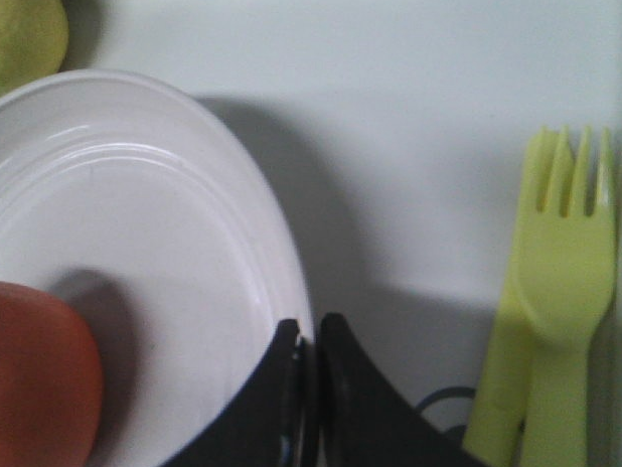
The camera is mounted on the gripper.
[request] I'm trying to tell which is farther from the camera, the yellow-green fork or pixel <150, 48>.
[reply] Probably pixel <150, 48>.
[request] Pixel <512, 429> to pixel <498, 75>, how far (centimetres)?
[reply] Approximately 9.5 cm.
[request] Give the pixel coordinates of an orange.
[reply] <33, 376>
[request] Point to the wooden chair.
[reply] I'd need a view that shows the wooden chair, and this one doesn't.
[request] Of the two, pixel <277, 116> and pixel <260, 415>, which is closest to the camera?
[reply] The closer one is pixel <260, 415>.
